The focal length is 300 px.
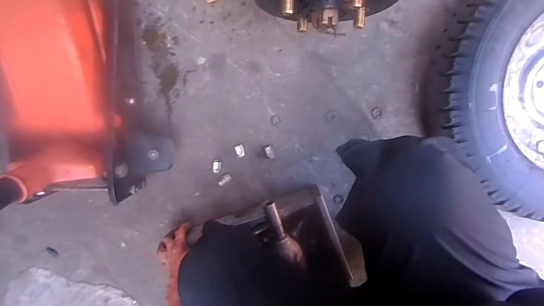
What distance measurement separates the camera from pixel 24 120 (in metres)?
0.47

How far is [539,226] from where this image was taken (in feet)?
2.20

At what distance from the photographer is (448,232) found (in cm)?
28.0

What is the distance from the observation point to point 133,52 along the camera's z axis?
0.56 metres

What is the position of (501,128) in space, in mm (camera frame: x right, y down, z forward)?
(401, -42, 527)

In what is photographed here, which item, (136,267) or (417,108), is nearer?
(417,108)

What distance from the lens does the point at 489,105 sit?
519 mm

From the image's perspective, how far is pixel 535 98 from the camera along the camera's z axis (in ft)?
1.89

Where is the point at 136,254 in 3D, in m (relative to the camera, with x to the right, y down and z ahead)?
(-0.320, 0.239, 0.704)

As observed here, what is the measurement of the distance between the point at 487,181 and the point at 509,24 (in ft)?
0.88

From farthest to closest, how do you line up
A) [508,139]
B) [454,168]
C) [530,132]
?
[530,132], [508,139], [454,168]

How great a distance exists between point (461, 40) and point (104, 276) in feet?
2.96

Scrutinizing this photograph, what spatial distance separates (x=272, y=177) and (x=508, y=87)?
19.39 inches

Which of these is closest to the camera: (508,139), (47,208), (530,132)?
(508,139)

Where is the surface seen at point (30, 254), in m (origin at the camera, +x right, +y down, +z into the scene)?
(-0.573, 0.241, 0.709)

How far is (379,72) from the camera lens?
2.014 feet

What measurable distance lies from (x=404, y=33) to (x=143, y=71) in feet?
1.75

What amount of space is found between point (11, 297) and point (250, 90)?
0.80 meters

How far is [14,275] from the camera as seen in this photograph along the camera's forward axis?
73.7 centimetres

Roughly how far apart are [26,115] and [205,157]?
1.020 feet

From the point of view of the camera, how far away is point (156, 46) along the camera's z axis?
24.03 inches

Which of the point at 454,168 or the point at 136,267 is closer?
the point at 454,168

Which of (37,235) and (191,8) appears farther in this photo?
(37,235)
